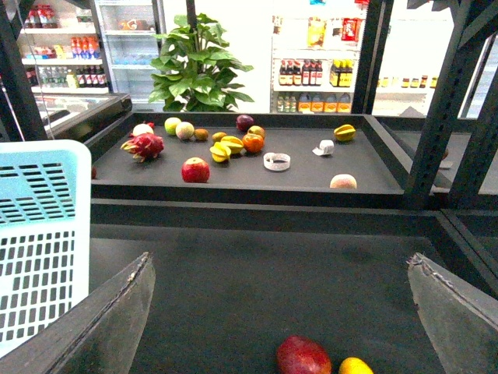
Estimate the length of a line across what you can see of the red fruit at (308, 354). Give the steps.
True size ≈ 8.0 cm
Opposite edges: (276, 354), (327, 354)
Size in the image = 327 - 276 = 51 px
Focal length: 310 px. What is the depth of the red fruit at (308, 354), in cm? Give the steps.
Depth = focal length × true size / size in the image = 310 × 8.0 / 51 = 48.6 cm
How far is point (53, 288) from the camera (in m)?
0.456
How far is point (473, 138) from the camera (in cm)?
73.8
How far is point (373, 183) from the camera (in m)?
1.021
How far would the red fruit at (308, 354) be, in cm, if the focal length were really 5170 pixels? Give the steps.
Depth = focal length × true size / size in the image = 5170 × 8.0 / 51 = 811.0 cm
